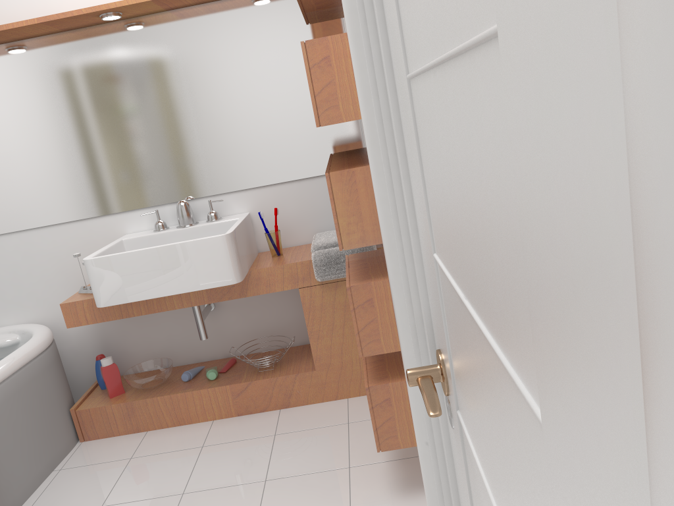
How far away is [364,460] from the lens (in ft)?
7.53

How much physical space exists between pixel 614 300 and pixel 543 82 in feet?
0.29

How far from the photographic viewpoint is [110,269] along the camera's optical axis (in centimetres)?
248

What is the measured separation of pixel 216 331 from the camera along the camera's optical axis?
312 centimetres

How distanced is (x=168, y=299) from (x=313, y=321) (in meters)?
0.68

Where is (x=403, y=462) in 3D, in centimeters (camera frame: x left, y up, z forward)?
(-26, -80, 223)

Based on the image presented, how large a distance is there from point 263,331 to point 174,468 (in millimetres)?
856

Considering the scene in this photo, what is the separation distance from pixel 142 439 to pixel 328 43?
2073 mm

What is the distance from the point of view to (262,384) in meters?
2.80

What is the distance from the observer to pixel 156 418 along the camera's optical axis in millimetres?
2847

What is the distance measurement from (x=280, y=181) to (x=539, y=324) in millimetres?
2688

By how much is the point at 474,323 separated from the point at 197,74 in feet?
8.53

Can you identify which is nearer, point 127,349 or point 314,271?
point 314,271

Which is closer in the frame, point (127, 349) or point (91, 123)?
point (91, 123)

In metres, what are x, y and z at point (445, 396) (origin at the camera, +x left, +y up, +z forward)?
(-0.16, -0.21, 0.84)

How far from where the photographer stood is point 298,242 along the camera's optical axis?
3003 mm

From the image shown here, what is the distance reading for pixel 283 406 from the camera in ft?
9.27

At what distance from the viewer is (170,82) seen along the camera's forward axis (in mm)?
2815

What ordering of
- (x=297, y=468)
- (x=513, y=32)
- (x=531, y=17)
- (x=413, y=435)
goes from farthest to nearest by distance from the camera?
(x=297, y=468), (x=413, y=435), (x=513, y=32), (x=531, y=17)

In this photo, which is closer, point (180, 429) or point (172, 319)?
point (180, 429)

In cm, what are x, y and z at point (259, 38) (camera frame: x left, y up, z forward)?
(37, 102, 277)

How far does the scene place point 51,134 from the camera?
2876 mm

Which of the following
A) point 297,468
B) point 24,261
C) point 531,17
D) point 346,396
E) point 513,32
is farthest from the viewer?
point 24,261
